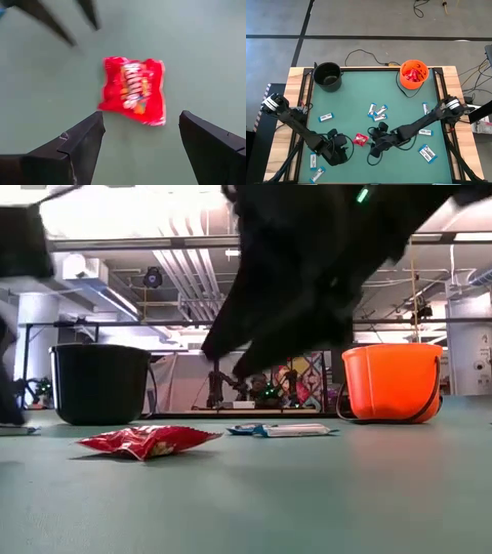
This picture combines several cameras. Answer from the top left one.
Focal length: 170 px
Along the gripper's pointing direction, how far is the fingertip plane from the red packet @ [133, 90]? 2.5 in.
